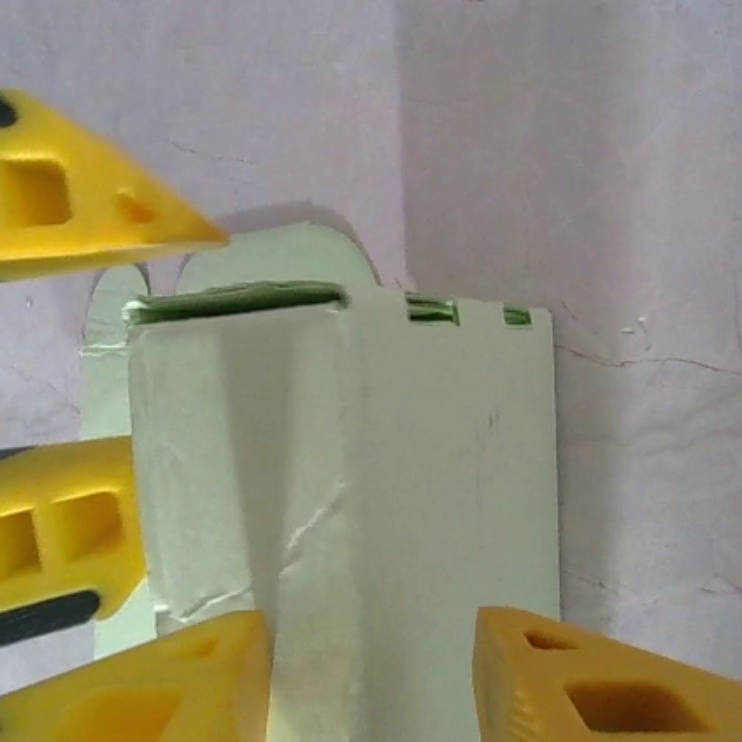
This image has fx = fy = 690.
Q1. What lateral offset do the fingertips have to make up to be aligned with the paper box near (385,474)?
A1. Roughly 2 mm to the right for the paper box near (385,474).

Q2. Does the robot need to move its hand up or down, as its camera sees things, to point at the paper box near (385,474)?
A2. Up in the wrist-cam view.

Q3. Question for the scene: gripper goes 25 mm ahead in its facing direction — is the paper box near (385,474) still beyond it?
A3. Nope.

